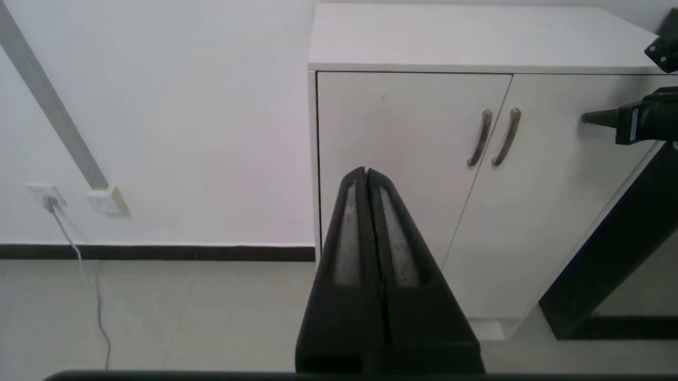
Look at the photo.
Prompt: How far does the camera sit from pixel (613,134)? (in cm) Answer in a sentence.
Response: The distance from the camera to pixel (613,134) is 52.2 cm.

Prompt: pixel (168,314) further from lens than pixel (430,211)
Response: yes

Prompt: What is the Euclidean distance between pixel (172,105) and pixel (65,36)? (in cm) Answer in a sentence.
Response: The Euclidean distance from pixel (172,105) to pixel (65,36) measures 22.7 cm.

